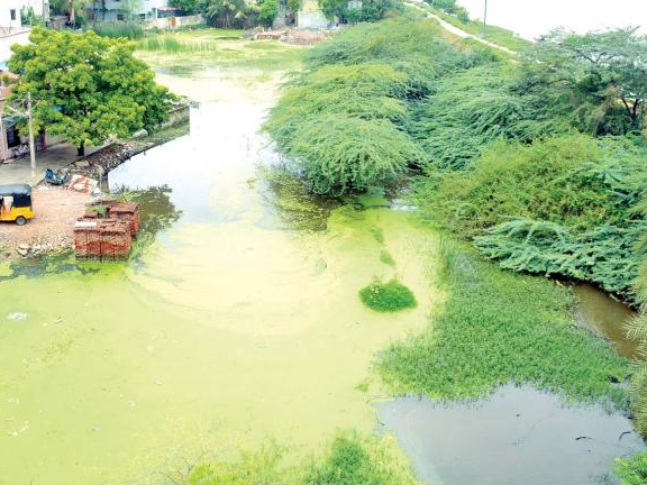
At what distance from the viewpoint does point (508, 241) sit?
68.0ft

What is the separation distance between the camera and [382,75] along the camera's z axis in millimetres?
30462

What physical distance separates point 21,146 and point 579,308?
2165 cm

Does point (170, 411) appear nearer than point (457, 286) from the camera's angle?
Yes

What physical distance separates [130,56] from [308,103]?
746cm

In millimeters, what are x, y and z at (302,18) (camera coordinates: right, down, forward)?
(-2197, -23533, 72026)

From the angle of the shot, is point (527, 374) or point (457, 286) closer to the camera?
point (527, 374)

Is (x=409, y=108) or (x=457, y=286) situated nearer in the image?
(x=457, y=286)

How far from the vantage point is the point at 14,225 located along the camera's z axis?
20.9 metres

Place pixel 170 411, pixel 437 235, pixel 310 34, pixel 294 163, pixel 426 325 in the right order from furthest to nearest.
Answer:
pixel 310 34
pixel 294 163
pixel 437 235
pixel 426 325
pixel 170 411

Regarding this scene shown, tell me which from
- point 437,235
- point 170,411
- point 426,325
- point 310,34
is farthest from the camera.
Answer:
point 310,34

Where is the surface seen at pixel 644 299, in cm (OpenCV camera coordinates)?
(672, 119, 1475)

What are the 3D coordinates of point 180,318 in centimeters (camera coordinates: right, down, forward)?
(-356, 188, 1690)

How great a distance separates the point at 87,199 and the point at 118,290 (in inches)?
270

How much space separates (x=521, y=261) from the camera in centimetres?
1993

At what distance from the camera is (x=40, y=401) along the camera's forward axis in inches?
532

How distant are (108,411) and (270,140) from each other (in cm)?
1754

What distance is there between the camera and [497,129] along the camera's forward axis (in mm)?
27515

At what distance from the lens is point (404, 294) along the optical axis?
18.6 meters

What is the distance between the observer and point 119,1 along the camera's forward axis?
65.6 metres

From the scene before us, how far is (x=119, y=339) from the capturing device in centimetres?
1581

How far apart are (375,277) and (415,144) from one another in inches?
351

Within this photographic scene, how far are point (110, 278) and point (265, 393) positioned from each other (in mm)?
6595
